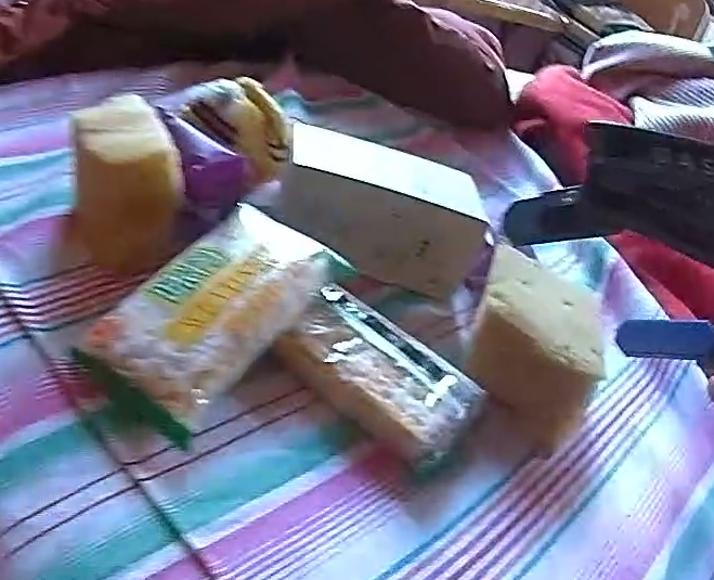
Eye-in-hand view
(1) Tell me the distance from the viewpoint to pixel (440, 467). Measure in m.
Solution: 0.249 m
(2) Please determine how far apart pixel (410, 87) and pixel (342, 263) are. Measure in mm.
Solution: 316 mm
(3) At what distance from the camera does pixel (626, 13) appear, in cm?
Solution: 184.2 cm
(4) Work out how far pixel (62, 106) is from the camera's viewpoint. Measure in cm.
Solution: 39.6 cm
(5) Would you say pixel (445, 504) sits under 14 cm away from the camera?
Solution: no
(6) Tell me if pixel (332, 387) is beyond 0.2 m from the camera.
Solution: yes
